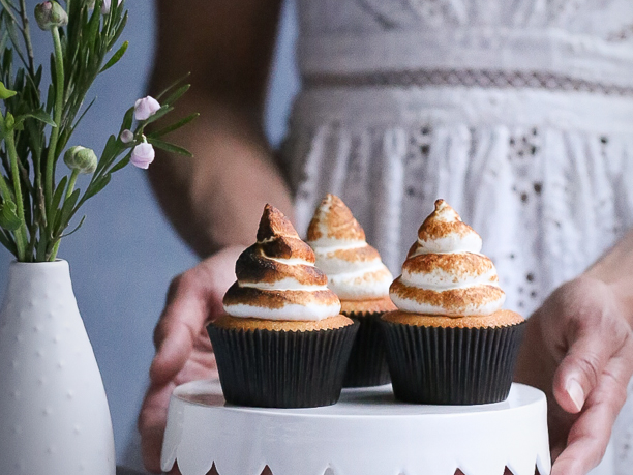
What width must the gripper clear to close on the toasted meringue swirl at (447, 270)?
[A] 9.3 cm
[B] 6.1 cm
[B] 6.1 cm
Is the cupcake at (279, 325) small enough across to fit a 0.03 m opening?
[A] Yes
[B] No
[B] No
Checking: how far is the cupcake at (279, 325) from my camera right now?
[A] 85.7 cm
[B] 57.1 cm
[A] 85.7 cm
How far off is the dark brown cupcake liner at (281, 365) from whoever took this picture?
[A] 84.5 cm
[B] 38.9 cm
[A] 84.5 cm
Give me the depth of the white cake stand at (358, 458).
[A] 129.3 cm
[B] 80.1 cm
[B] 80.1 cm
